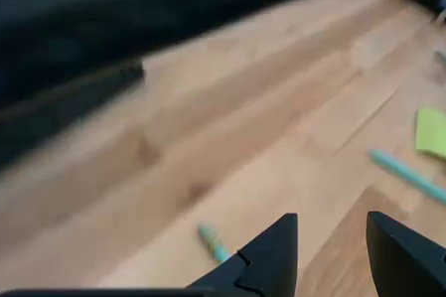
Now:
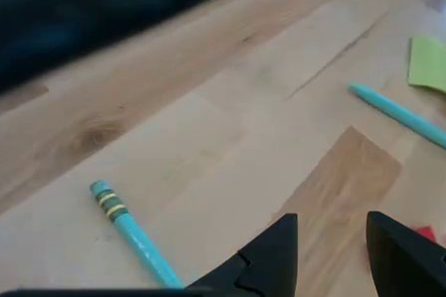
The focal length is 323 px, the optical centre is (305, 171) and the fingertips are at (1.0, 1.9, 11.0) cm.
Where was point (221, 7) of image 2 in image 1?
[276, 89]
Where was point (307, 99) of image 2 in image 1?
[339, 163]
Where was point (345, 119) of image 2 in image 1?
[366, 179]
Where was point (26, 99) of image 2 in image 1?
[152, 163]
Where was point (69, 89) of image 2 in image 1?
[179, 155]
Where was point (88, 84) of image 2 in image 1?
[191, 152]
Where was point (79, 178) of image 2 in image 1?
[190, 221]
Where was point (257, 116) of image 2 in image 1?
[304, 176]
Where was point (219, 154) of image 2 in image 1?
[278, 205]
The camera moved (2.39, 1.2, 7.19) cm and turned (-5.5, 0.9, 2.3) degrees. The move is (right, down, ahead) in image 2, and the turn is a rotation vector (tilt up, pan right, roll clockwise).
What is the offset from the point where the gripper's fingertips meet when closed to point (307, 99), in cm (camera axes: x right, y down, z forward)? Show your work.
Same point in image 1: (339, 163)
Lens distortion: small
With the camera's turn undone = (339, 163) rotated by (5.5, -0.9, -2.3) degrees = (333, 131)
Shift in y = 131 - 99 = 32 px
Pixels from centre = 131 - 171 = -40 px
Depth = (focal length * move down - pixels from centre * move ahead) / shift = (323 * 1.2 - (-40) * 7.19) / 32 = (387.6 - (-287.6)) / 32 = 675.2 / 32 = 21.1 cm
Right of the camera = (x - centre x) * depth / focal length = (307 - 305) * 21.1 / 323 = 0.1 cm
Down from the camera = (y - centre y) * depth / focal length = (99 - 171) * 21.1 / 323 = -4.7 cm
Offset = (right, down, depth) - fingertips = (0.1, -4.7, 21.1) - (1.0, 1.9, 11.0) = (-0.9, -6.6, 10.1) cm
Would closing now pinch that exact spot? no
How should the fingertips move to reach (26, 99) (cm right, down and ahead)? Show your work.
Same point in image 1: (152, 163)
Lens distortion: small
With the camera's turn undone = (152, 163) rotated by (5.5, -0.9, -2.3) degrees = (144, 138)
Shift in x = 144 - 26 = 118 px
Pixels from centre = 144 - 305 = -161 px
Depth = (focal length * move right - pixels from centre * move ahead) / shift = (323 * 2.39 - (-161) * 7.19) / 118 = (771.97 - (-1157.59)) / 118 = 1929.56 / 118 = 16.4 cm
Right of the camera ~ -14.4 cm
Down from the camera ~ -3.7 cm
Offset = (right, down, depth) - fingertips = (-14.4, -3.7, 16.4) - (1.0, 1.9, 11.0) = (-15.4, -5.6, 5.4) cm
Would closing now pinch that exact spot? no
